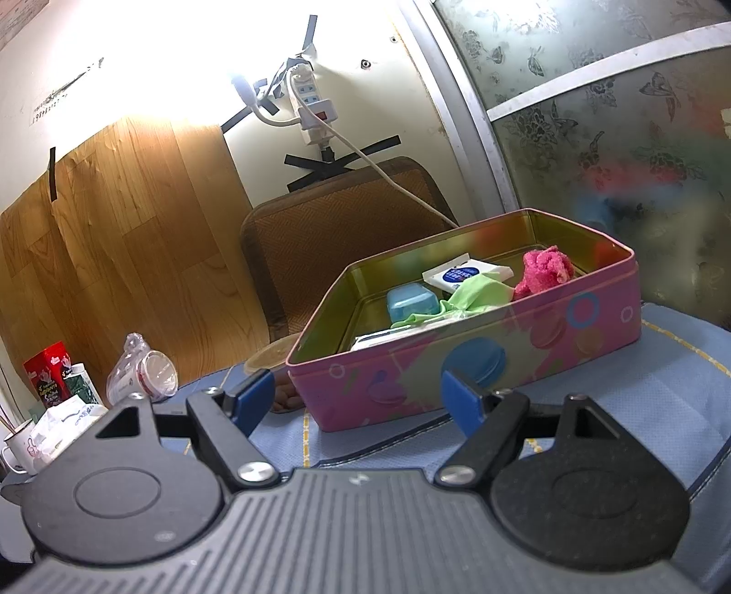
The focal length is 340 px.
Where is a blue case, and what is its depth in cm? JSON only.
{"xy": [411, 302], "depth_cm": 32.5}
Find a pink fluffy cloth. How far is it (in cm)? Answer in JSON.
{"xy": [544, 270], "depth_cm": 29.0}
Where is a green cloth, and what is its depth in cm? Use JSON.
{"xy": [475, 295], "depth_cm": 33.0}
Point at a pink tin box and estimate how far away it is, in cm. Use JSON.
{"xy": [503, 357], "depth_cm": 21.1}
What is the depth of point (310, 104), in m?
0.497
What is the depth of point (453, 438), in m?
0.200
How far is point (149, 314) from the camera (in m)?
0.563
